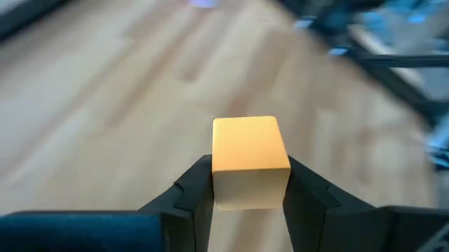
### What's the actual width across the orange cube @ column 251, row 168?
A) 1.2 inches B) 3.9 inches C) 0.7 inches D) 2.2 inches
A)

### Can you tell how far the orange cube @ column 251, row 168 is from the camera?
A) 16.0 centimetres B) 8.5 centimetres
B)

